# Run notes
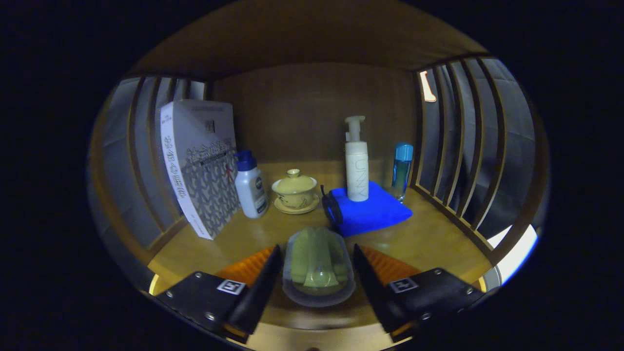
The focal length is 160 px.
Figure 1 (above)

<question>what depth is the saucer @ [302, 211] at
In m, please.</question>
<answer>Close to 0.274 m.</answer>
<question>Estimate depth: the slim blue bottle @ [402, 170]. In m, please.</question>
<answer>Maybe 0.266 m.</answer>
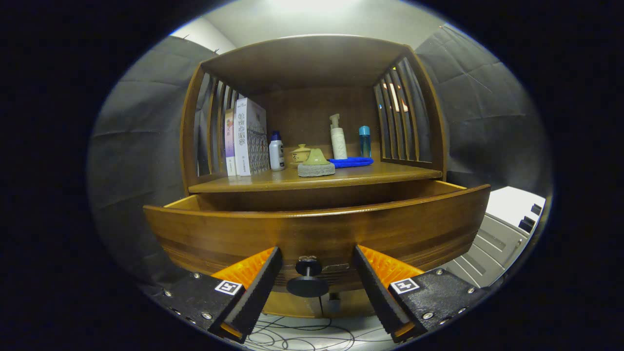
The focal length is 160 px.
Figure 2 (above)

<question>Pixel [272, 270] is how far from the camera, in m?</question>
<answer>Around 0.110 m.</answer>
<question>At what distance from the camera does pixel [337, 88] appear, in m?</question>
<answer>The camera is 0.530 m from pixel [337, 88].</answer>
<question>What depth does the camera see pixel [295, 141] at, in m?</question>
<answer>The depth is 0.576 m.</answer>
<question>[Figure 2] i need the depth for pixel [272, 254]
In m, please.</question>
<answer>0.122 m or so.</answer>
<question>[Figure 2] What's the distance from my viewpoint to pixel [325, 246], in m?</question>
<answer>Pixel [325, 246] sits about 0.140 m away.</answer>
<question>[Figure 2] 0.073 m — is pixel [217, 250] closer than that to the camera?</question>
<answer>no</answer>
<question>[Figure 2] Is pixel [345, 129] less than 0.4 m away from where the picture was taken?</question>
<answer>no</answer>
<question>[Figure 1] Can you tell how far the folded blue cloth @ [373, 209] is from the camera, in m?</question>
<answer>Looks like 0.252 m.</answer>
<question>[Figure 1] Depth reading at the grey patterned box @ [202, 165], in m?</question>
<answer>Somewhere near 0.199 m.</answer>
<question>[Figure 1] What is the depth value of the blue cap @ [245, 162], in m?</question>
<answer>Close to 0.240 m.</answer>
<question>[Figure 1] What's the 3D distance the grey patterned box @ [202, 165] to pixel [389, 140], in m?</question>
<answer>I get 0.379 m.</answer>
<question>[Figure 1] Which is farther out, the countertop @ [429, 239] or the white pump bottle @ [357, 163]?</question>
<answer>The farther one is the white pump bottle.</answer>
